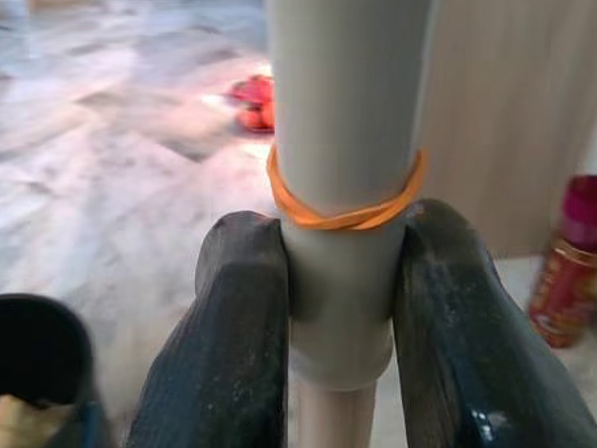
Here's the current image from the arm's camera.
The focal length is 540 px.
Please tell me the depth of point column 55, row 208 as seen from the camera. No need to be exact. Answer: It's about 52 in away.
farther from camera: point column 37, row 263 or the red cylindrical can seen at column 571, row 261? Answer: It would be point column 37, row 263.
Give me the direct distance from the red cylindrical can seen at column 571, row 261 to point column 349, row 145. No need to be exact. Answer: Somewhere around 34 in.
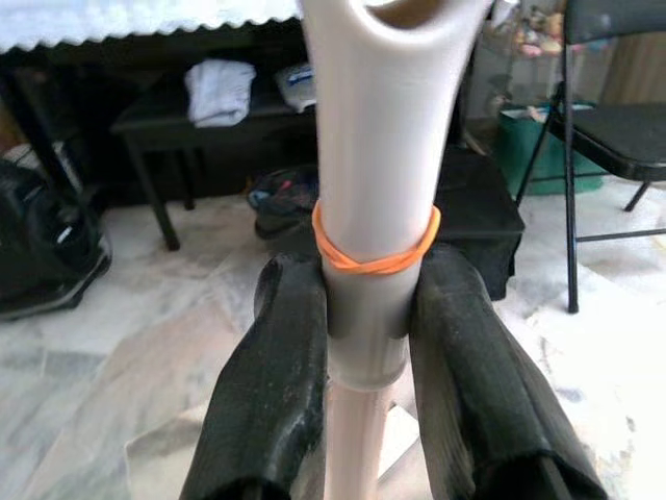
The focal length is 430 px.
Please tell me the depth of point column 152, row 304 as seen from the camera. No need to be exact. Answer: It's about 47 in away.
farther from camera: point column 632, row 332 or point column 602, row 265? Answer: It would be point column 602, row 265.
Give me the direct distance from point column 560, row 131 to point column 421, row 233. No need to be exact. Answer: Somewhere around 46 in.
